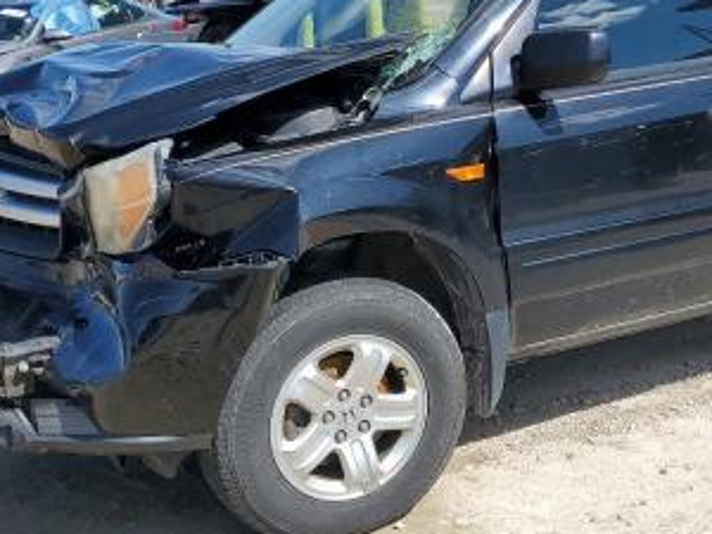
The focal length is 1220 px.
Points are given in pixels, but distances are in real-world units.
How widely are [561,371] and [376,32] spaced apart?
1.72 metres

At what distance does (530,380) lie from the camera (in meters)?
4.96

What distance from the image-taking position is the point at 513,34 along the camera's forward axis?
12.5ft

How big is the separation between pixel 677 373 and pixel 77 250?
8.48 feet

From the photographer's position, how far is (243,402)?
3395 millimetres

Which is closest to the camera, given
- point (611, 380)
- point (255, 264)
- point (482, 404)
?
point (255, 264)

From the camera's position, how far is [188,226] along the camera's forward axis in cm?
333

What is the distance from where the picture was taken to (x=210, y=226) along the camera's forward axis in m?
3.33

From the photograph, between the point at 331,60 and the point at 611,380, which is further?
the point at 611,380

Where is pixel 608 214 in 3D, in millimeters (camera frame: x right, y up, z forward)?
(825, 171, 3931)

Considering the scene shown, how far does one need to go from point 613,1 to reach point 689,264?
941 mm

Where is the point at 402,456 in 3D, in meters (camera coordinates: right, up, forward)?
(0.14, -0.57, 3.66)

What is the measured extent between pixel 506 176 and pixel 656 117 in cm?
61

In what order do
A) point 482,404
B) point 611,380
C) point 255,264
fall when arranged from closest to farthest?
point 255,264, point 482,404, point 611,380

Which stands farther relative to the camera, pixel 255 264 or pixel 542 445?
pixel 542 445

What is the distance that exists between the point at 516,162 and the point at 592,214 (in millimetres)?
345

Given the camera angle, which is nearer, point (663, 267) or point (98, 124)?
point (98, 124)

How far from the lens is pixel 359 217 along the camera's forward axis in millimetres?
3493

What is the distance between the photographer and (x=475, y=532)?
12.1ft

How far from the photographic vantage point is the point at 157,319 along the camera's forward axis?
3.31 m

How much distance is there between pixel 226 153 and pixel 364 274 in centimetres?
63

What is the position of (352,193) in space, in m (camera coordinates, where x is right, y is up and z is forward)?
(-0.01, 0.21, 3.47)

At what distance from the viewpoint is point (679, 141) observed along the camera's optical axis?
4023 mm
